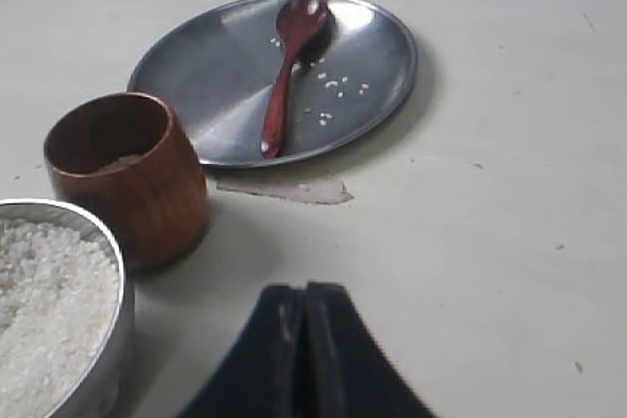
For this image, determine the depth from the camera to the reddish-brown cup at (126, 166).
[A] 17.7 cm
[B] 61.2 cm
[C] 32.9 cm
[C]

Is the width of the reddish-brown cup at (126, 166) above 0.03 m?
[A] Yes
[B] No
[A]

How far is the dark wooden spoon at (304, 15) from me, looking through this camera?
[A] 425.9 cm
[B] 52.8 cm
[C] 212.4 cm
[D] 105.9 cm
[B]

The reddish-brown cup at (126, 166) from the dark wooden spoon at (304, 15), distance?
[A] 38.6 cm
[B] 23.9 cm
[B]

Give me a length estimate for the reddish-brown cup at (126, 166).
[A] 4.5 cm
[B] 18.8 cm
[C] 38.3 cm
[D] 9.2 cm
[D]

